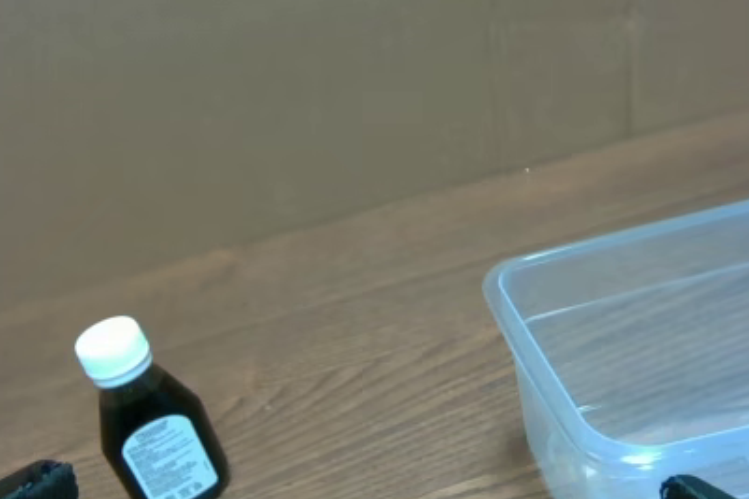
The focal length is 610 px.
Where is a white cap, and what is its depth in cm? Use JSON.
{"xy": [111, 344], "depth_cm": 27.6}
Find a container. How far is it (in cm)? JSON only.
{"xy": [708, 365], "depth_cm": 33.2}
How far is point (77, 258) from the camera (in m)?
0.59
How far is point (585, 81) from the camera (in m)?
0.60
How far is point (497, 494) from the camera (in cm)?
29.3
